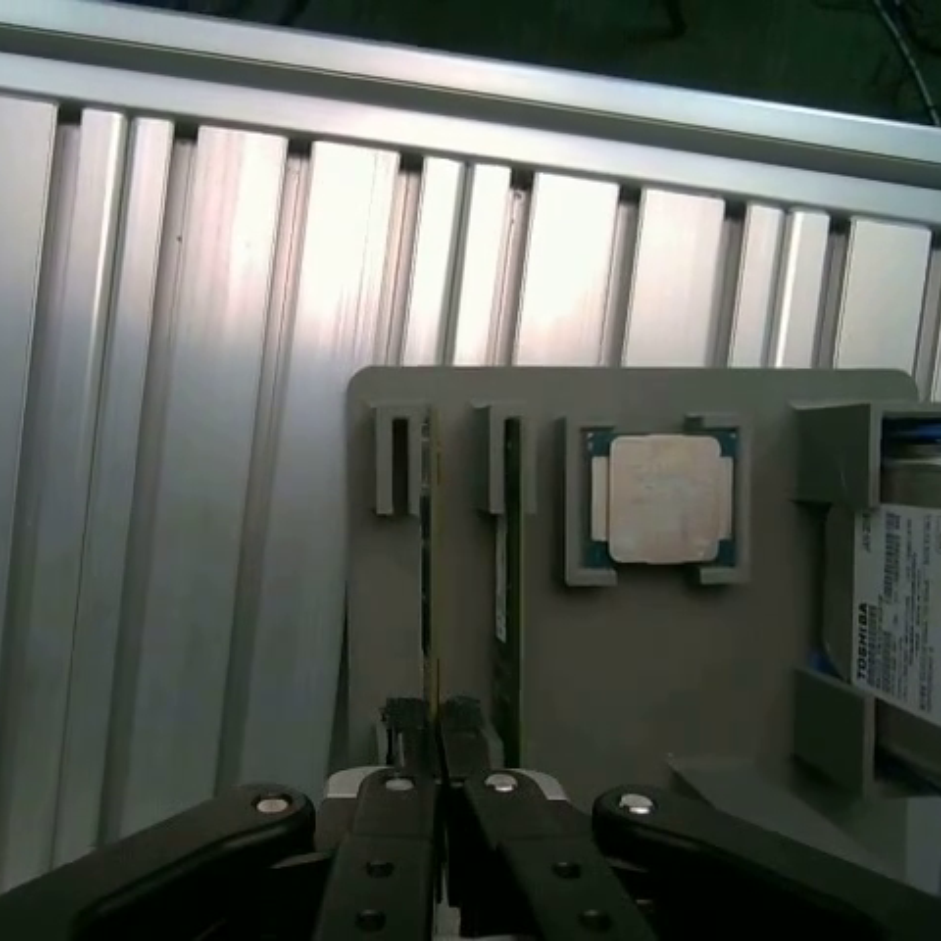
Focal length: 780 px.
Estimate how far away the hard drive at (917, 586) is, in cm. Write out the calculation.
True span: about 9.9 cm
Opposite edges: (917, 438), (917, 769)
Apparent span = 769 - 438 = 331 px
Distance = focal length * true span / apparent span = 780 * 9.9 / 331 = 23.3 cm
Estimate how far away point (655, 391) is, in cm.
27.3
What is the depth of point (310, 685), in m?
0.28
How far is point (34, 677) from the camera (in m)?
0.27
